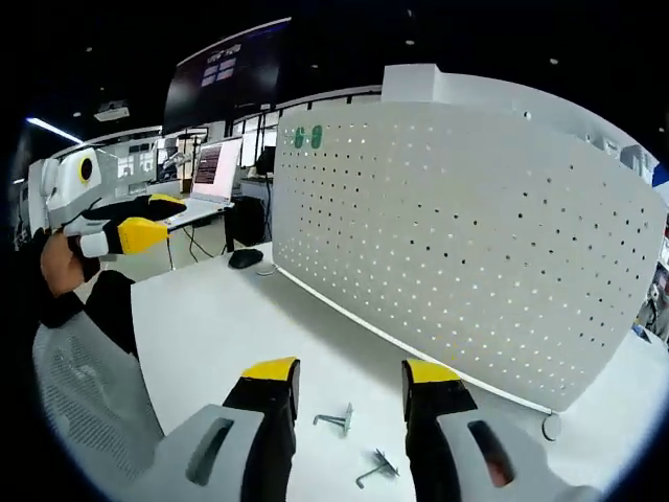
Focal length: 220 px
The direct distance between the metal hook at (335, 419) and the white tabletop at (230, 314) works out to 11 inches.
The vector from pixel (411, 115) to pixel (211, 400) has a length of 18 inches.
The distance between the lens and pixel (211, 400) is 8 inches.
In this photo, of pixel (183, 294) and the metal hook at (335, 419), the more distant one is pixel (183, 294).
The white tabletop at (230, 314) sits 14 inches from the camera.
